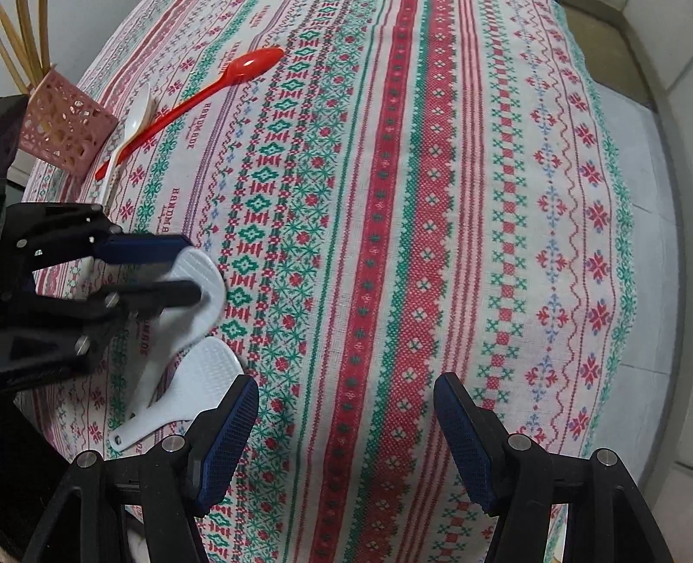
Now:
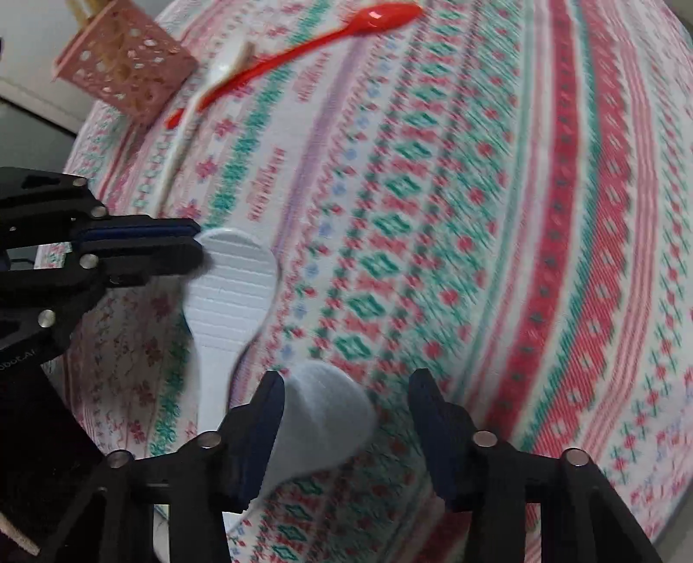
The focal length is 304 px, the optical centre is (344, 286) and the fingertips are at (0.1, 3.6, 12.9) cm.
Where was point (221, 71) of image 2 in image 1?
[134, 127]
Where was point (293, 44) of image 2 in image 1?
[185, 98]
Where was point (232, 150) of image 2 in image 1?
[144, 194]
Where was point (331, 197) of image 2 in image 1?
[210, 220]
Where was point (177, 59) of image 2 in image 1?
[100, 117]
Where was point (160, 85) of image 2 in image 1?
[89, 143]
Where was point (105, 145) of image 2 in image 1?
[49, 196]
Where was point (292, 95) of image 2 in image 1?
[184, 143]
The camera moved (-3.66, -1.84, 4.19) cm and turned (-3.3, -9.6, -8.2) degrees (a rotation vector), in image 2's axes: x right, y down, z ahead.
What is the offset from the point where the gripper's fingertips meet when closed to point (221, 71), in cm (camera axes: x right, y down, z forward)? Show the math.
Same point in image 1: (134, 127)
Lens distortion: too large to triangulate
Depth by eye ≈ 13.9 cm
Right of the camera ≈ -7.4 cm
Down from the camera ≈ -13.0 cm
Offset = (right, down, depth) - fingertips = (-7.4, -13.0, 13.9) - (0.1, 3.6, 12.9) = (-7.5, -16.6, 1.0) cm
Between the fingers? no
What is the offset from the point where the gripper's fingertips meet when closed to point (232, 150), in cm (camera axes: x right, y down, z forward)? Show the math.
Same point in image 1: (144, 194)
Lens distortion: too large to triangulate
Depth by eye ≈ 13.7 cm
Right of the camera ≈ -5.7 cm
Down from the camera ≈ -6.9 cm
Offset = (right, down, depth) - fingertips = (-5.7, -6.9, 13.7) - (0.1, 3.6, 12.9) = (-5.8, -10.5, 0.8) cm
Between the fingers? no
